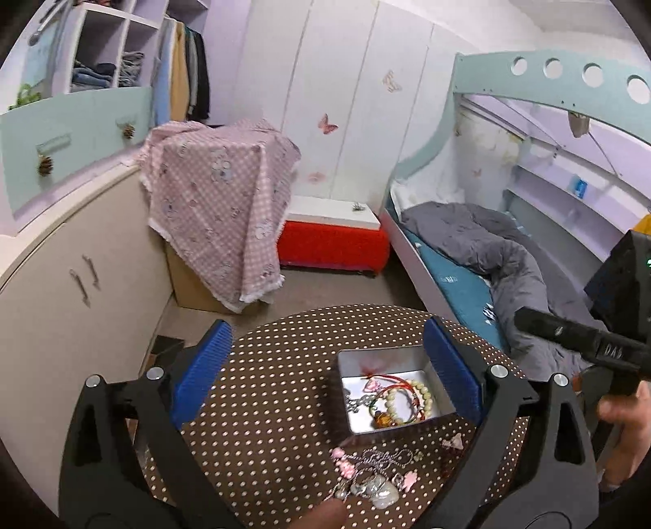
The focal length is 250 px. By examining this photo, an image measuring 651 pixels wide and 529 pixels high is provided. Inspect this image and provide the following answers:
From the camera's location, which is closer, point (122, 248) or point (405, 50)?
point (122, 248)

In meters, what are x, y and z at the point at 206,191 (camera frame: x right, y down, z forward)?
(-0.439, -0.220, 0.824)

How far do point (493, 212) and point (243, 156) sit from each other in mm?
1647

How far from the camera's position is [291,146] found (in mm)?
1261

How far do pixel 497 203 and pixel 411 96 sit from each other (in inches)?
48.72

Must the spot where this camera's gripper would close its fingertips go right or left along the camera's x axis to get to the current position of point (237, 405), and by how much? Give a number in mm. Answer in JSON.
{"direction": "left", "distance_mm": 98}

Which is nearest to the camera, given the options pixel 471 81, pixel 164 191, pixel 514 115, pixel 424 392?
pixel 424 392

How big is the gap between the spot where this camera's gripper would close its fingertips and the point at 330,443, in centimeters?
18.6

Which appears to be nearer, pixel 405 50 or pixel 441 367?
pixel 441 367

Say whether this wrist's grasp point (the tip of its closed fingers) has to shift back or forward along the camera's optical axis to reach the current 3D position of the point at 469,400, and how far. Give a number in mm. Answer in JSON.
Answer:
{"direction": "back", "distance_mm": 68}

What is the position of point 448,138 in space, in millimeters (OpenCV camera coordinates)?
(859, -801, 1496)

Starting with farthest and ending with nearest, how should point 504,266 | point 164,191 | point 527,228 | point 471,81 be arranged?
point 527,228
point 471,81
point 504,266
point 164,191

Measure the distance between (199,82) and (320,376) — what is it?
1.38 metres

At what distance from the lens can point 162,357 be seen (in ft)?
2.82

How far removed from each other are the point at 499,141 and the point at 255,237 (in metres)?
1.95

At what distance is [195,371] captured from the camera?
0.07 metres

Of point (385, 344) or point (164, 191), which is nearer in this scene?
point (385, 344)

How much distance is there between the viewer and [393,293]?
61.79 inches

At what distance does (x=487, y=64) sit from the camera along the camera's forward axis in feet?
2.98

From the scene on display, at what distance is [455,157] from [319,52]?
1.20 meters

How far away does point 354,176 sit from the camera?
1.63 m

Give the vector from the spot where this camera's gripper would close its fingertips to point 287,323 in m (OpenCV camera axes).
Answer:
(-0.056, 0.067, 0.214)

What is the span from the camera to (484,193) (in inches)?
69.71

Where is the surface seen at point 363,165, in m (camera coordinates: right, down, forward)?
(0.244, -0.573, 1.591)

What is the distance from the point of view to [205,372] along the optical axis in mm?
81

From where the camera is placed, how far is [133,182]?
64.6 centimetres

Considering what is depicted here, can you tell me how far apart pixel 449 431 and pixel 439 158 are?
176.0 centimetres
